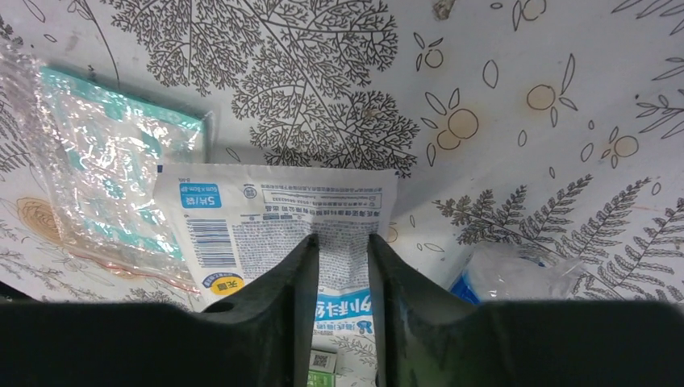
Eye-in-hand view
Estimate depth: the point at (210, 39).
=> 11.6 cm.
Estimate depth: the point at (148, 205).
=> 16.6 cm.
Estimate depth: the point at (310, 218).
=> 13.7 cm.
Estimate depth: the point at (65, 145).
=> 15.6 cm.
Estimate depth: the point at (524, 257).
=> 14.1 cm.
